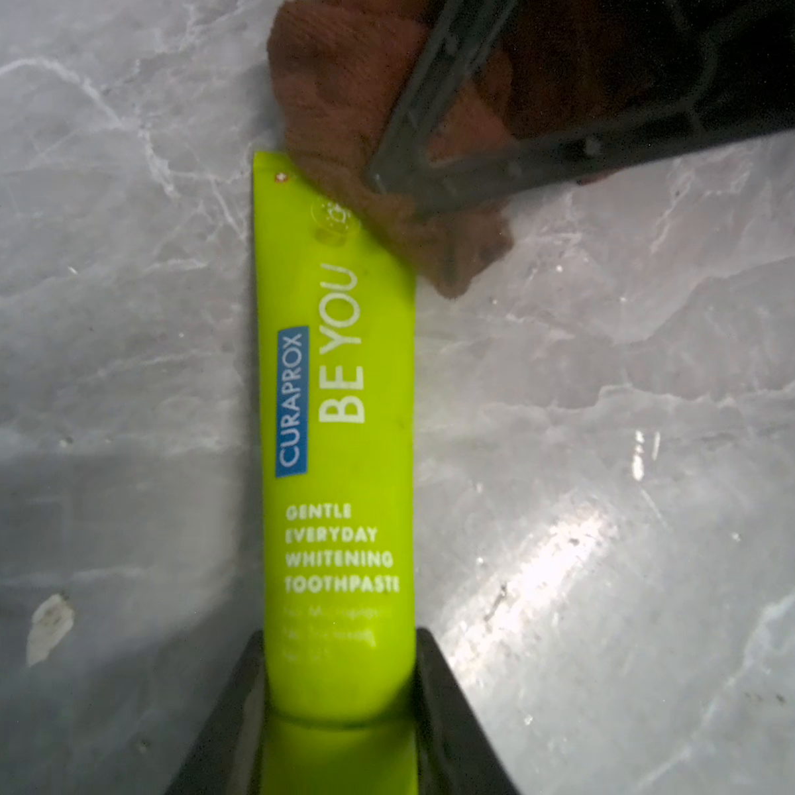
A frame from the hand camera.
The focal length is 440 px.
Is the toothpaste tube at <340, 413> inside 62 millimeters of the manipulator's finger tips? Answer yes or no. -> yes
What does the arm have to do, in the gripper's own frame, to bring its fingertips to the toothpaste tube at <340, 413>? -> 2 millimeters to the left, 44 millimeters up, 19 millimeters forward
